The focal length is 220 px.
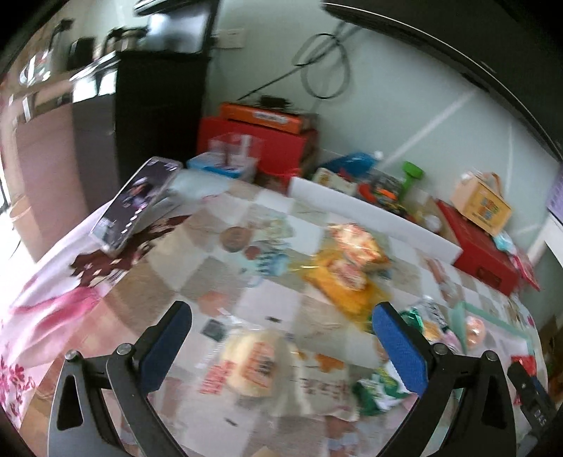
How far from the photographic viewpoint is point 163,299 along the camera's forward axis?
7.62 inches

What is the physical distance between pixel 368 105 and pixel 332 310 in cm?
60.8

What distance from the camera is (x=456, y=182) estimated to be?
53.1cm

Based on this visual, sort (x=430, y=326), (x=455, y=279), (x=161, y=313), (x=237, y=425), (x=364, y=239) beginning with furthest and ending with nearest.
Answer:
(x=455, y=279), (x=364, y=239), (x=430, y=326), (x=161, y=313), (x=237, y=425)

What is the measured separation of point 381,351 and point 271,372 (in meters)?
0.141

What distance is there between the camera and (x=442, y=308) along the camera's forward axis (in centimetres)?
26.7

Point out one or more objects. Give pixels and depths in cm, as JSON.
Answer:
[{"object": "phone", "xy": [135, 200], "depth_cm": 25.5}, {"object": "round pale cake", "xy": [255, 364], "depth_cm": 13.3}, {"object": "black cabinet", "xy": [158, 105], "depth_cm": 37.5}, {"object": "green packet", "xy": [382, 388], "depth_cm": 14.2}]

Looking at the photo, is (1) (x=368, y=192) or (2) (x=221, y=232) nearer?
(2) (x=221, y=232)

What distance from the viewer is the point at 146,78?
298mm

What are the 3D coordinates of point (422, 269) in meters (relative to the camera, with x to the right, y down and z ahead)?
(0.253, 0.048, 0.324)

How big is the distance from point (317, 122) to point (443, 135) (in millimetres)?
421

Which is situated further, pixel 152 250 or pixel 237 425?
pixel 152 250

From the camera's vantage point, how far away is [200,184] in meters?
0.392

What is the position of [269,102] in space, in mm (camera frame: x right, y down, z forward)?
(-31, -374, 492)

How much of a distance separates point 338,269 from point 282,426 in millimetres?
167

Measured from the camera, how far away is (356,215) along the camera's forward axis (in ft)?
1.318

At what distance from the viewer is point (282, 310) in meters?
0.225

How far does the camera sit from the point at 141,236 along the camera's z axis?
258 mm
